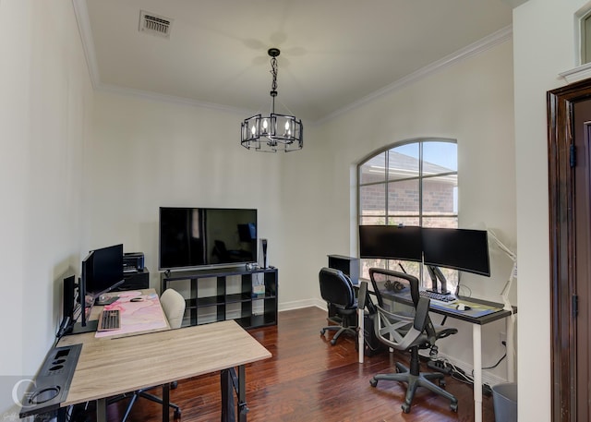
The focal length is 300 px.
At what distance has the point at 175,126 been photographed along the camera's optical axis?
4.28 metres

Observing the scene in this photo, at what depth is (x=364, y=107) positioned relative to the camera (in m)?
4.32

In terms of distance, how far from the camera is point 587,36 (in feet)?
5.37

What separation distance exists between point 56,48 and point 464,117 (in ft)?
11.1

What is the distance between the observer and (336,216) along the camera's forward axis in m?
4.86

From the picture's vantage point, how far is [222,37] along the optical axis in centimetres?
279

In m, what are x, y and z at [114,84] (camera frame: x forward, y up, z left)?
(3.81, 1.60, 2.30)

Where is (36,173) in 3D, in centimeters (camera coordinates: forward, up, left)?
(149, 19, 128)

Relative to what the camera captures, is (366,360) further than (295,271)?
No

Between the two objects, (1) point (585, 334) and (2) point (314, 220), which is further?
(2) point (314, 220)

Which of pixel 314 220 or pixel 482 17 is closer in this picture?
pixel 482 17

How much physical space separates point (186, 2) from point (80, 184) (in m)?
2.12

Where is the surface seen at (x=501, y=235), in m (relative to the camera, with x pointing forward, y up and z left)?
(2.70, -0.22, -1.85)

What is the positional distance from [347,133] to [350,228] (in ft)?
4.81

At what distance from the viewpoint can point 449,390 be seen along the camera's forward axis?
272cm

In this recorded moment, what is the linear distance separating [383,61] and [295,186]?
248 centimetres

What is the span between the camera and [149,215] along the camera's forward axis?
4.09 metres

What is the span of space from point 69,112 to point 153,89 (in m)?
1.84

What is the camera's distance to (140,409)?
245cm

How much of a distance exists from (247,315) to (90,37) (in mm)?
3821

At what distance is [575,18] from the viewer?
5.39 feet

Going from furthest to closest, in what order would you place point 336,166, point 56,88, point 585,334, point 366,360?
1. point 336,166
2. point 366,360
3. point 56,88
4. point 585,334

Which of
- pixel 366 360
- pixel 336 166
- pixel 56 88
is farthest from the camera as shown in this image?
pixel 336 166
